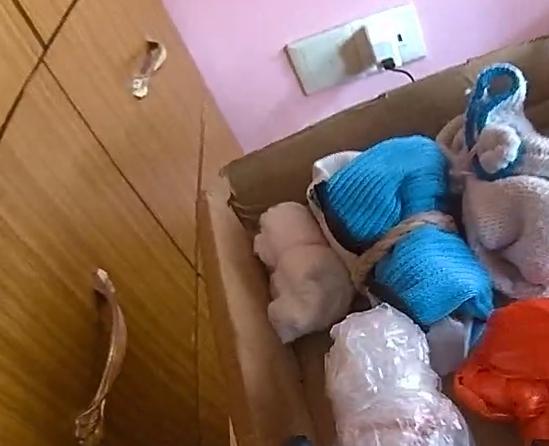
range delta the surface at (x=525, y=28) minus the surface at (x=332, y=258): 53.8 cm
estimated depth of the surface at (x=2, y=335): 26.4 cm
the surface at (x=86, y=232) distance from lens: 37.6 cm
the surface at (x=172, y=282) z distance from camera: 47.7 cm
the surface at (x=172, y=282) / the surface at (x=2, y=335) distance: 21.8 cm
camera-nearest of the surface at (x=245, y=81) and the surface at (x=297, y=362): The surface at (x=297, y=362)
